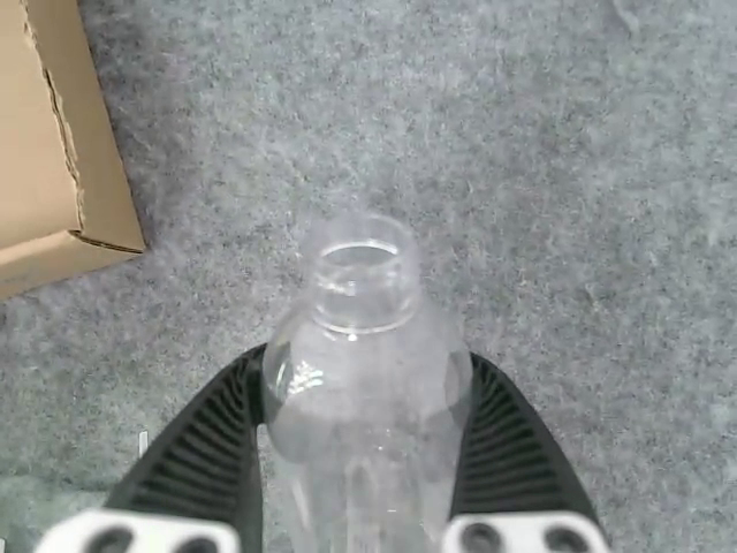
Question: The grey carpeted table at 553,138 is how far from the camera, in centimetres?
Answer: 21.9 cm

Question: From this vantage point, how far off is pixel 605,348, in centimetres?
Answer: 21.5 cm

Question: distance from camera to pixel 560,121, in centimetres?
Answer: 21.9 cm

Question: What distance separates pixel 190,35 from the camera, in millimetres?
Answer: 220 mm

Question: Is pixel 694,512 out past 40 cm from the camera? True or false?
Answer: false

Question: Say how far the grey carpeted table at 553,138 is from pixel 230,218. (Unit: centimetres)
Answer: 13.9 cm

